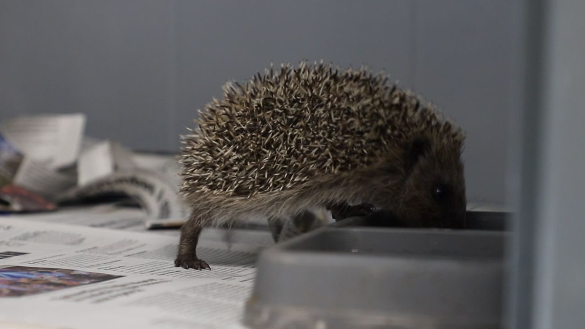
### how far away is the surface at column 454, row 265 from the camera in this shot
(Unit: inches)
That's 21.3 in.

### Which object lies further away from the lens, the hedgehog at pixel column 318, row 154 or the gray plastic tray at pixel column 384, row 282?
The hedgehog is further away.

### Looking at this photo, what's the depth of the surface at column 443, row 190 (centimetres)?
Around 70.9 cm.

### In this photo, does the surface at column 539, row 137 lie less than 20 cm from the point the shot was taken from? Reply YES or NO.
NO

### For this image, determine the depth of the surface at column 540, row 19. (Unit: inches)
19.9 in from the camera.

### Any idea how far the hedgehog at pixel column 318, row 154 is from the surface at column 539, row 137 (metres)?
0.216 m

